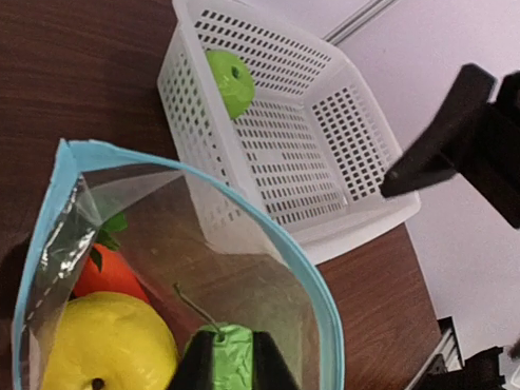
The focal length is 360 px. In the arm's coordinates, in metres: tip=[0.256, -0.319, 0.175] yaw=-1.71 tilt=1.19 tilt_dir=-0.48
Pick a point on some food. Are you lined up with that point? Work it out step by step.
Food: pixel (113, 357)
Spot straight below the gripper: (133, 356)
Offset right in the image ≈ -0.007 m
Offset up in the image ≈ -0.001 m
Image right, in the arm's axes = (cos(yaw), sin(yaw)) = (cos(-1.71), sin(-1.71)) = (-0.139, -0.990)
Image up, in the arm's axes = (-sin(yaw), cos(yaw)) = (0.990, -0.139)
Move = offset right × image right + offset up × image up = -0.007 × (-0.139, -0.990) + (-0.001) × (0.990, -0.139) = (0.000, 0.007) m
Target = tip + move = (0.256, -0.319) + (0.000, 0.007) = (0.256, -0.312) m
Distance to move = √(0.000² + 0.007²) = 0.007 m
Lined up (within 0.02 m)? 0.007 < 0.02, so yes
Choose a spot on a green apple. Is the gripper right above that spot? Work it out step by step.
Green apple: pixel (231, 73)
Spot straight below the gripper: (133, 356)
Offset right in the image ≈ 0.070 m
Offset up in the image ≈ 0.257 m
Image right, in the arm's axes = (cos(yaw), sin(yaw)) = (cos(-1.71), sin(-1.71)) = (-0.139, -0.990)
Image up, in the arm's axes = (-sin(yaw), cos(yaw)) = (0.990, -0.139)
Move = offset right × image right + offset up × image up = 0.070 × (-0.139, -0.990) + 0.257 × (0.990, -0.139) = (0.245, -0.105) m
Target = tip + move = (0.256, -0.319) + (0.245, -0.105) = (0.501, -0.424) m
Distance to move = √(0.245² + (-0.105)²) = 0.267 m
Lined up (within 0.02 m)? 0.267 ≥ 0.02, so no
